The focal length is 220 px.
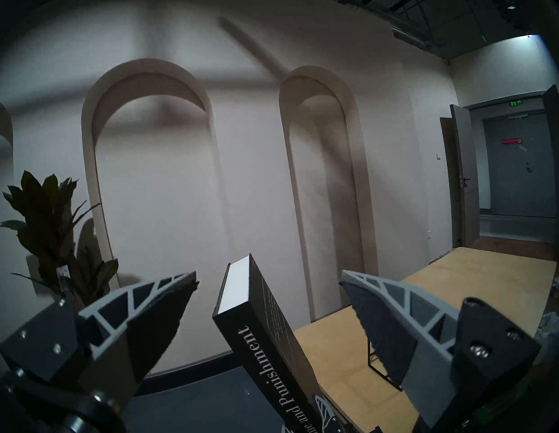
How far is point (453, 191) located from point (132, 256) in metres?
3.982

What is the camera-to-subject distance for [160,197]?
1.422 meters

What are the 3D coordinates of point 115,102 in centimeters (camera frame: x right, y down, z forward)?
(-109.8, -76.4, 125.6)

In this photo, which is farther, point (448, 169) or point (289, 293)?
point (448, 169)

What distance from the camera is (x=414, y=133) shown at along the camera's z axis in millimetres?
2229

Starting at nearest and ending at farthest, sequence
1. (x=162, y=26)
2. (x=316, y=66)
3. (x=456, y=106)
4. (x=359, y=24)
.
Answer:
1. (x=162, y=26)
2. (x=316, y=66)
3. (x=359, y=24)
4. (x=456, y=106)

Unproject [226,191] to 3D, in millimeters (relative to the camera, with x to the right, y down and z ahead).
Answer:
(-350, -164, 1420)

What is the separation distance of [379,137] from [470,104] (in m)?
2.731

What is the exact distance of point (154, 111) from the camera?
4.495 ft

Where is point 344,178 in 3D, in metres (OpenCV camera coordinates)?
(0.624, -0.366, 2.074)

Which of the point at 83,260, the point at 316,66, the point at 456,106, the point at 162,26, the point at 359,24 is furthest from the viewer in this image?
the point at 456,106

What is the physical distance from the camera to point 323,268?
201.1 centimetres

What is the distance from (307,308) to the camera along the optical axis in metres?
1.723

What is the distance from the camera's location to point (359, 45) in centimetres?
188.6

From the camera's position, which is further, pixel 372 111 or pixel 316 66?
pixel 372 111

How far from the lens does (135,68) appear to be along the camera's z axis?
1212mm

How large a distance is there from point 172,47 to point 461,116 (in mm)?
3779

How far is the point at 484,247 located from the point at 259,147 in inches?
143.33

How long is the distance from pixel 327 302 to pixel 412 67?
321.2 cm

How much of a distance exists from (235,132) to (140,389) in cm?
140.4

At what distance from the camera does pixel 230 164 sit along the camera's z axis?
1422mm

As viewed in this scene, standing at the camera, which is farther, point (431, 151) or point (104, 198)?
point (431, 151)

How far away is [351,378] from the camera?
0.503 meters
